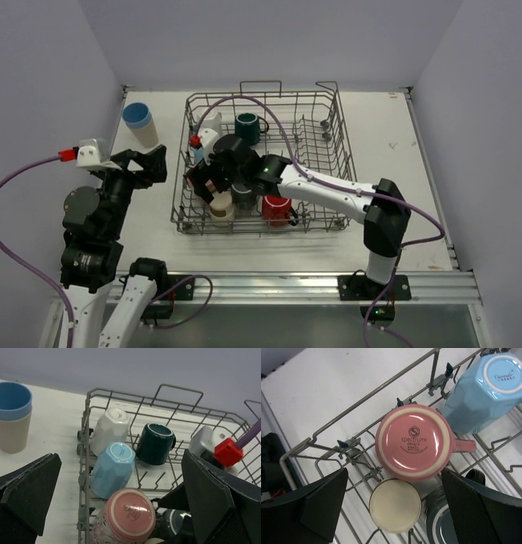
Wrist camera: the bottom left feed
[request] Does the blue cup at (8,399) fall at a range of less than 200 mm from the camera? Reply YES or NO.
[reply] NO.
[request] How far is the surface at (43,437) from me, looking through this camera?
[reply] 574 mm.
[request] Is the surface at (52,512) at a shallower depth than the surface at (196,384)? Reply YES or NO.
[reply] YES.
